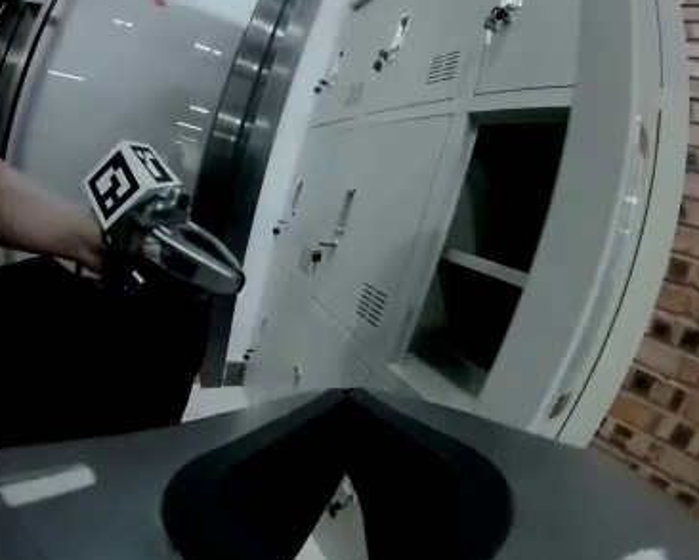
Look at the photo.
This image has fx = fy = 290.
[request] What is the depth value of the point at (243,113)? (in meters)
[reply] Roughly 0.907 meters from the viewpoint.
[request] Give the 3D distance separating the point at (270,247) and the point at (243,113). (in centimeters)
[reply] That's roughly 50.0 centimeters.
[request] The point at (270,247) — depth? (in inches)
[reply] About 37.3 inches.
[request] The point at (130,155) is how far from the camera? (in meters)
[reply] 0.224 meters, roughly.
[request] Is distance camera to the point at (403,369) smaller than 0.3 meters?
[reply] No
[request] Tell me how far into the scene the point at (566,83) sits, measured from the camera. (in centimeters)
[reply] The point at (566,83) sits about 28.0 centimeters away.
